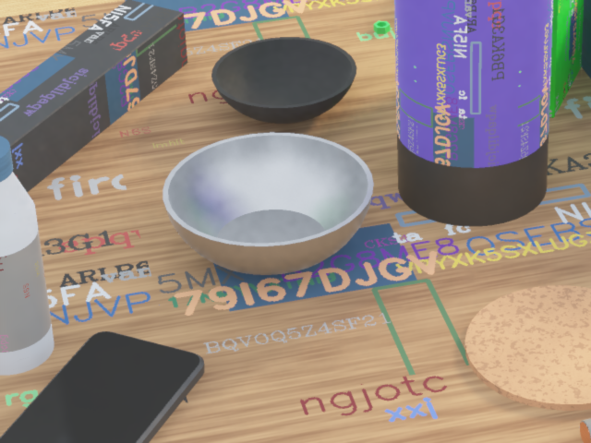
From the look of it, the bowl at (269,201) is 1150 millimetres from the camera.
The camera's distance to point (42,330) comes out to 1034 millimetres.
From the lens, point (42,137) is about 1182 millimetres away.
